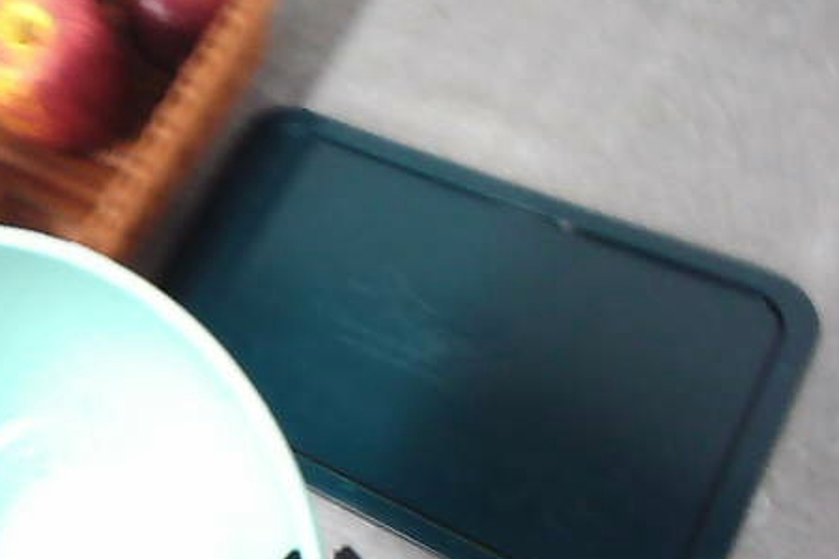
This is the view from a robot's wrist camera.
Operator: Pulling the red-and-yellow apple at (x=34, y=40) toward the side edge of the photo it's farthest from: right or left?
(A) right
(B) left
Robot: (A) right
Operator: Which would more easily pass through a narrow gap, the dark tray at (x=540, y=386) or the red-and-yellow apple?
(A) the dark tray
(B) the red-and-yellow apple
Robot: (B) the red-and-yellow apple
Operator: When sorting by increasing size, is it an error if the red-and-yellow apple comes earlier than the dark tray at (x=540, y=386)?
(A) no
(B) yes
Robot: (A) no
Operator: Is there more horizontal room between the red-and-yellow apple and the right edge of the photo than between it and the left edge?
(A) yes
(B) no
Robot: (A) yes
